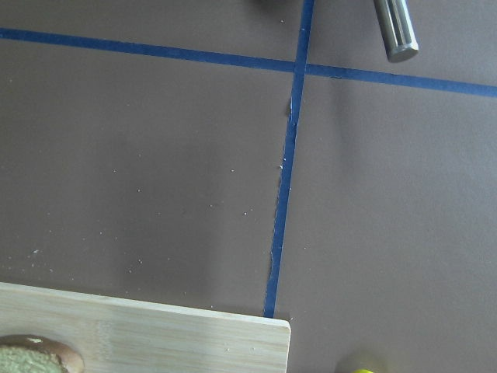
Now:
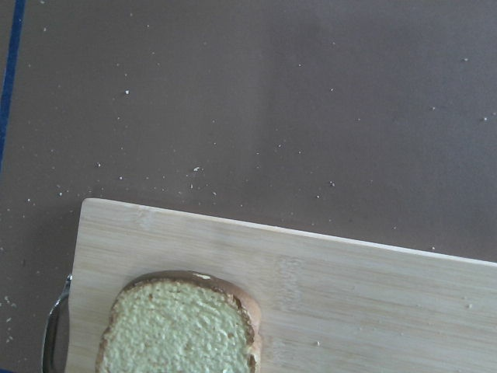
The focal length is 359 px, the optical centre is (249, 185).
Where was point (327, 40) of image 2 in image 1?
[134, 153]
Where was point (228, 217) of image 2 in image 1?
[62, 288]
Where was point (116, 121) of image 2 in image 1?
out of view
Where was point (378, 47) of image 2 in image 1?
[171, 160]
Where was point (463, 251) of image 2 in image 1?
[232, 308]
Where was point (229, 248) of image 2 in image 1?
[58, 315]
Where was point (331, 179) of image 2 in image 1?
[140, 258]
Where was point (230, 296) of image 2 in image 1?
[53, 355]
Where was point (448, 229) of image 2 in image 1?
[222, 293]
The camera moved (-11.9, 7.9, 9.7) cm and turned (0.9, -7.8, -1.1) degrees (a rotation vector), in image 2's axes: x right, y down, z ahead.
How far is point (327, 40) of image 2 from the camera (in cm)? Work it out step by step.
In image 1: (134, 153)
Lens distortion: small
With the camera's turn undone = (134, 153) rotated by (-0.9, 7.8, 1.1) degrees = (187, 158)
Disparity in x = 187 - 327 = -140 px
Pixels from centre = 187 - 249 = -62 px
Depth = (focal length × move right - pixels from centre × move ahead) / disparity = (359 × (-11.9) - (-62) × 9.7) / (-140) = (-4272.1 - (-601.4)) / (-140) = -3670.7 / (-140) = 26.2 cm
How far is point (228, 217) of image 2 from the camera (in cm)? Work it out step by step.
In image 1: (62, 288)
Lens distortion: small
With the camera's turn undone = (62, 288) rotated by (-0.9, 7.8, 1.1) degrees = (118, 285)
Disparity in x = 118 - 228 = -110 px
Pixels from centre = 118 - 249 = -131 px
Depth = (focal length × move right - pixels from centre × move ahead) / disparity = (359 × (-11.9) - (-131) × 9.7) / (-110) = (-4272.1 - (-1270.7)) / (-110) = -3001.4 / (-110) = 27.3 cm
